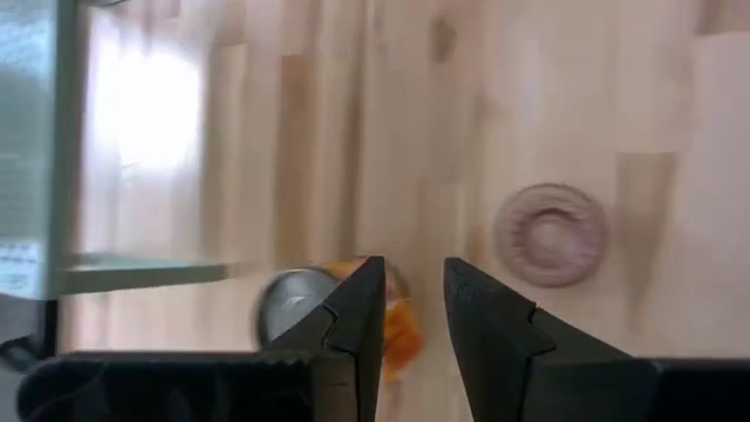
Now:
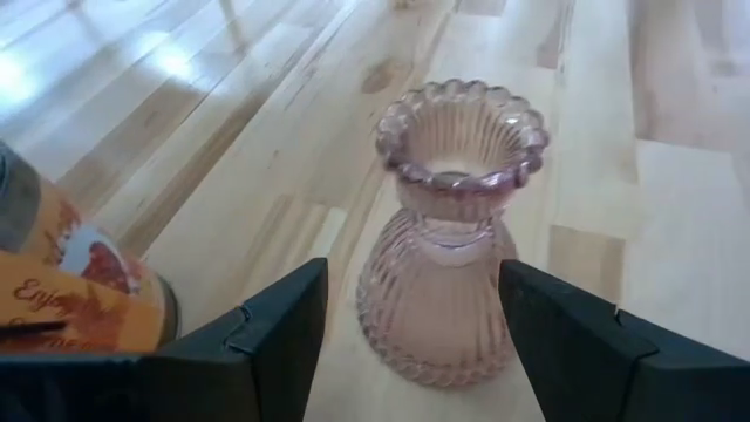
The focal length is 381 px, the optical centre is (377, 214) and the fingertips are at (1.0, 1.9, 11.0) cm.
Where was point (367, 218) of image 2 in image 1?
[482, 186]
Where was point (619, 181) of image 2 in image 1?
[677, 88]
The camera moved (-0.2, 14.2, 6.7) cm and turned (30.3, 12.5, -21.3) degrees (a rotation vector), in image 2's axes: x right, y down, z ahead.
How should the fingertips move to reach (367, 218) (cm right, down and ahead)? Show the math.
Match in image 1: (482, 186)
Lens distortion: small
Without the rotation = (482, 186) rotated by (-30.3, -12.5, 21.3) degrees = (367, 424)
Disparity in y = 424 - 218 = 206 px
Pixels from centre = 424 - 214 = 210 px
Depth = (focal length * move down - pixels from centre * move ahead) / disparity = (381 * 14.2 - 210 * 6.7) / 206 = (5410.2 - 1407) / 206 = 4003.2 / 206 = 19.4 cm
Right of the camera = (x - centre x) * depth / focal length = (367 - 377) * 19.4 / 381 = -0.5 cm
Down from the camera = (y - centre y) * depth / focal length = (218 - 214) * 19.4 / 381 = 0.2 cm
From the fingertips = (right, down, depth) - fingertips = (-0.5, 0.2, 19.4) - (1.0, 1.9, 11.0) = (-1.5, -1.7, 8.4) cm
Would the fingertips close on that exact spot? no
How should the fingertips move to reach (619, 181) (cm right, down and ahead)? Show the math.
Match in image 1: (677, 88)
Lens distortion: small
Without the rotation = (677, 88) rotated by (-30.3, -12.5, 21.3) degrees = (556, 387)
Disparity in y = 387 - 181 = 206 px
Pixels from centre = 387 - 214 = 173 px
Depth = (focal length * move down - pixels from centre * move ahead) / disparity = (381 * 14.2 - 173 * 6.7) / 206 = (5410.2 - 1159.1) / 206 = 4251.1 / 206 = 20.6 cm
Right of the camera = (x - centre x) * depth / focal length = (619 - 377) * 20.6 / 381 = 13.1 cm
Down from the camera = (y - centre y) * depth / focal length = (181 - 214) * 20.6 / 381 = -1.8 cm
From the fingertips = (right, down, depth) - fingertips = (13.1, -1.8, 20.6) - (1.0, 1.9, 11.0) = (12.1, -3.7, 9.6) cm
Would the fingertips close on that exact spot? no
